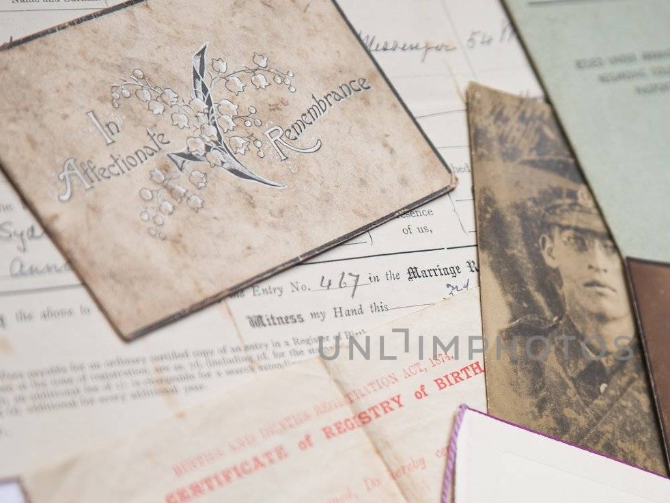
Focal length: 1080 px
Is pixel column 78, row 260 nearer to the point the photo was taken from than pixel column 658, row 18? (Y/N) Y.
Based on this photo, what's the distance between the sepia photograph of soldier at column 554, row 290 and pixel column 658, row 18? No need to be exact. 0.13 meters
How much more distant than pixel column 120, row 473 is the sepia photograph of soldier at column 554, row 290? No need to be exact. About 0.05 meters further away.
